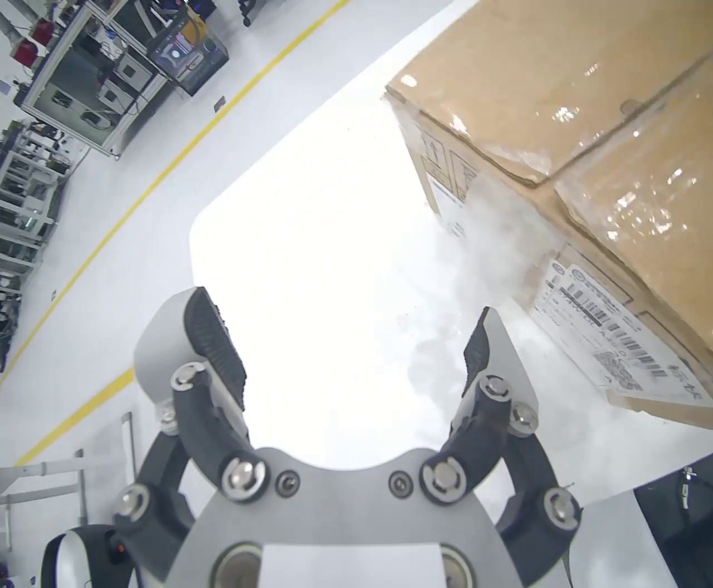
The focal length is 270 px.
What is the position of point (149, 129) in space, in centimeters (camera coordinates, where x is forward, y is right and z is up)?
(239.4, -188.7, 158.9)

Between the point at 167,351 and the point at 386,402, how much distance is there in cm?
23.9

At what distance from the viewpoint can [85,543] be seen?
1044mm

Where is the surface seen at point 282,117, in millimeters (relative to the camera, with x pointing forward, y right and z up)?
(1490, -374, 1028)

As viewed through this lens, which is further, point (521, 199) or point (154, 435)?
point (154, 435)

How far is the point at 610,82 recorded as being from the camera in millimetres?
105

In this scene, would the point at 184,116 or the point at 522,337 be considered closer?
the point at 522,337

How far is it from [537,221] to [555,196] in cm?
1.4

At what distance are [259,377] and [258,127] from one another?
1710 millimetres

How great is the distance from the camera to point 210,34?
1898 mm

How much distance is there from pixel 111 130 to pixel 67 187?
1.834 meters

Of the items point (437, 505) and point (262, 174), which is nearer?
point (437, 505)

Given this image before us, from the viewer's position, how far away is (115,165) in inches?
101.90

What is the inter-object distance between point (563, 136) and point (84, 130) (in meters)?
3.753

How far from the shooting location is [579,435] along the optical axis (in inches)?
7.95

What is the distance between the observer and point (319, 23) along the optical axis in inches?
62.28

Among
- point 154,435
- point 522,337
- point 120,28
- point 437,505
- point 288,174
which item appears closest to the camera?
point 437,505

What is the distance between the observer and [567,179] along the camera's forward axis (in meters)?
0.106

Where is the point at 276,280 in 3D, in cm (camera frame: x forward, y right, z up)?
(39.2, -10.5, 2.3)

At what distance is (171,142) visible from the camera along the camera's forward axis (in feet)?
6.855

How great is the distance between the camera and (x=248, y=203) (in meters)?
0.463

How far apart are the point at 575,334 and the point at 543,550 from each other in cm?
15.4

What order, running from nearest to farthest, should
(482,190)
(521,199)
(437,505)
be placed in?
(437,505)
(521,199)
(482,190)
